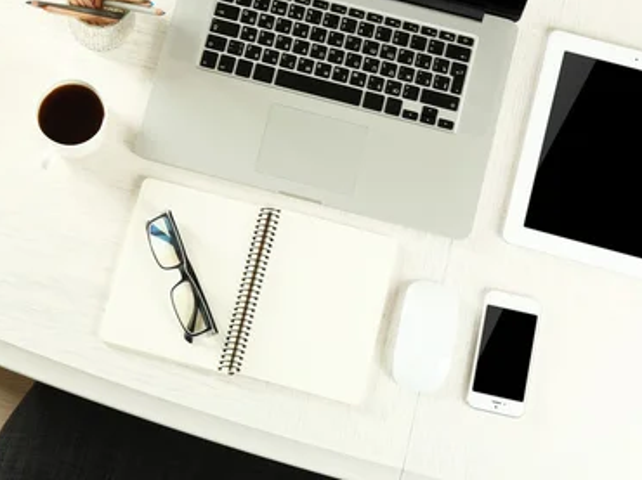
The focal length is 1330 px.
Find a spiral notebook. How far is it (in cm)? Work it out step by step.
Position in the image: (257, 291)
Edges: (118, 260), (379, 319)
Apparent size = sqrt((379 - 118)^2 + (319 - 260)^2) = 268 px
Physical size: about 27.9 cm
Distance from the camera = focal length * physical size / apparent size = 1330 * 27.9 / 268 = 138.5 cm
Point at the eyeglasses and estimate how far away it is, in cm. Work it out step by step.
Position in the image: (188, 279)
Edges: (158, 215), (202, 335)
Apparent size = sqrt((202 - 158)^2 + (335 - 215)^2) = 128 px
Physical size: about 13.3 cm
Distance from the camera = focal length * physical size / apparent size = 1330 * 13.3 / 128 = 138.2 cm
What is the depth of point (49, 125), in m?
1.390
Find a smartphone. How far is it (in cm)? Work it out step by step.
Position in the image: (504, 354)
Edges: (495, 411), (512, 295)
Apparent size = sqrt((512 - 495)^2 + (411 - 295)^2) = 117 px
Physical size: about 12.1 cm
Distance from the camera = focal length * physical size / apparent size = 1330 * 12.1 / 117 = 137.5 cm
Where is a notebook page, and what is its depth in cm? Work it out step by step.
Position in the image: (321, 309)
Edges: (306, 390), (337, 226)
Apparent size = sqrt((337 - 306)^2 + (390 - 226)^2) = 167 px
Physical size: about 17.6 cm
Distance from the camera = focal length * physical size / apparent size = 1330 * 17.6 / 167 = 140.2 cm
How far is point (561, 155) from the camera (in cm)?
140.6
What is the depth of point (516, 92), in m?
1.430
